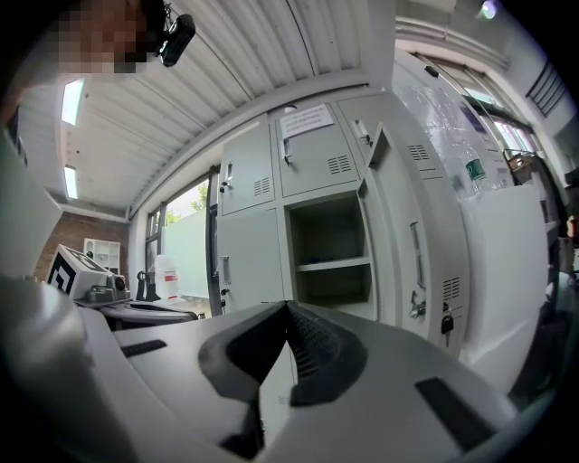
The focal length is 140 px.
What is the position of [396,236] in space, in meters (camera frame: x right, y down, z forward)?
(0.196, 0.007, 0.212)

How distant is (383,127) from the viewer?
149 millimetres

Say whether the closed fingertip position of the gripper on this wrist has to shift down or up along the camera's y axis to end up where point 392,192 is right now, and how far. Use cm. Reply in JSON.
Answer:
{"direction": "up", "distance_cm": 12.5}

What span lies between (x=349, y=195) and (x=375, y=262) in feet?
0.716

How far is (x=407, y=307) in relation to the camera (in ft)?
0.560

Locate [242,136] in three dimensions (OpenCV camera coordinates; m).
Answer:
(-0.243, -0.497, 0.597)

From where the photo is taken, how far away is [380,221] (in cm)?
25.3

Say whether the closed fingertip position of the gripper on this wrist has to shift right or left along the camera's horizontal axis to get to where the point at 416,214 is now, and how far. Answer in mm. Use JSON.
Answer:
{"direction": "right", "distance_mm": 177}

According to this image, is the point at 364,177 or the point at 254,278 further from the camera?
the point at 254,278

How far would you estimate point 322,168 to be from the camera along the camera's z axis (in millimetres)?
428

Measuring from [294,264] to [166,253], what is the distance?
9.085 feet

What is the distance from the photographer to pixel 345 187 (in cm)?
39.3

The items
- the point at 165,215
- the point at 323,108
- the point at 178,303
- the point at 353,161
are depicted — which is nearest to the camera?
the point at 353,161

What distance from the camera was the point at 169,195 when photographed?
211.3 centimetres

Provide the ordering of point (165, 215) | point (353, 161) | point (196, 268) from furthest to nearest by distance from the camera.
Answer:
point (165, 215), point (196, 268), point (353, 161)

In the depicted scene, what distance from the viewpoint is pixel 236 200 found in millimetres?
538

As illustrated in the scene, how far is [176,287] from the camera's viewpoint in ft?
3.729

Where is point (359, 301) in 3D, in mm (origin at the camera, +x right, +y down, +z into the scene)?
(325, 319, 552)

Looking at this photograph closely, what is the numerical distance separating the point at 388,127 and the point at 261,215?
42.7 cm

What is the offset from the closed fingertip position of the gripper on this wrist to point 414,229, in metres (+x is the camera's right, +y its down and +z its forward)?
(0.182, -0.058, 0.045)

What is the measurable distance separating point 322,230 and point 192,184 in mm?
2264

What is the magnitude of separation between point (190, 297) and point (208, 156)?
1996 millimetres

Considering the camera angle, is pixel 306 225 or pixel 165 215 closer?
pixel 306 225

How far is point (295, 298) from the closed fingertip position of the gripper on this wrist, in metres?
0.339

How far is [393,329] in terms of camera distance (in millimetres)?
51

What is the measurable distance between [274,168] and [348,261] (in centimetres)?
41.9

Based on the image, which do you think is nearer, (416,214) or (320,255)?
(416,214)
